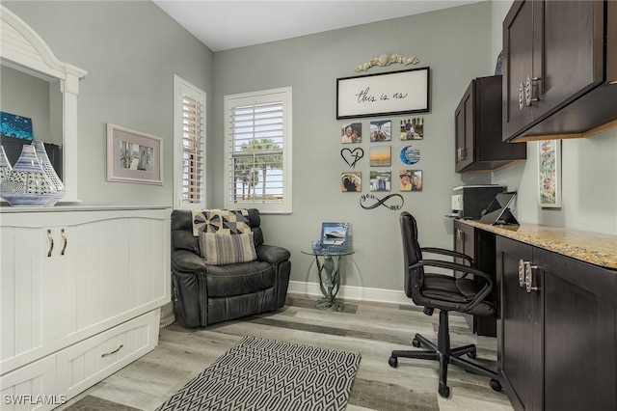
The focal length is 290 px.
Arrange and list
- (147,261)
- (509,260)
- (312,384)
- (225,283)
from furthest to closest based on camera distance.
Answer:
(225,283), (147,261), (312,384), (509,260)

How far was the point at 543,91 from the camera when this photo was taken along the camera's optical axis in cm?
110

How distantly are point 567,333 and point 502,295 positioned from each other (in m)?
0.64

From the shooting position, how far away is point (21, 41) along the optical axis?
1.83 meters

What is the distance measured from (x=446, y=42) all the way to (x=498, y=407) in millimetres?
3174

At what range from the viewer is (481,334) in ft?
7.65

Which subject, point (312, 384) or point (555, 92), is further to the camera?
point (312, 384)

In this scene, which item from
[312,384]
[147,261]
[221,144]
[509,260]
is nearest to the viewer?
[509,260]

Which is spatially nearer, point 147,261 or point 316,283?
point 147,261

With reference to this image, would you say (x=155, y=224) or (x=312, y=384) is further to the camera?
(x=155, y=224)

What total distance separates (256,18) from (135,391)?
137 inches

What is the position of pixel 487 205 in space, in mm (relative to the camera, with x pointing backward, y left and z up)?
(-2492, -1563, 4)

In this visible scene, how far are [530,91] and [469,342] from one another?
188 centimetres

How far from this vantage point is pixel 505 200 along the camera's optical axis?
2.02 meters

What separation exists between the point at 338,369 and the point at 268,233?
6.62ft

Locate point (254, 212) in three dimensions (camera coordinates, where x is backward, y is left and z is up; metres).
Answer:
(-3.44, 0.64, -0.09)

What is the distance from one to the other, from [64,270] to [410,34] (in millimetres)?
3630

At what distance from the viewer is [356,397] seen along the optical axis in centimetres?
161

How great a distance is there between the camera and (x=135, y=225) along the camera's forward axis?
78.4 inches

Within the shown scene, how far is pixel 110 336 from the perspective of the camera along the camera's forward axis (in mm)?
1816

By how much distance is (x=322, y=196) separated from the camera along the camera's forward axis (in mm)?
3402

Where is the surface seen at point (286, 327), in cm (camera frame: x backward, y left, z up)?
(-252, 19, -108)

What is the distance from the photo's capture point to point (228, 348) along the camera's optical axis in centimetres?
214
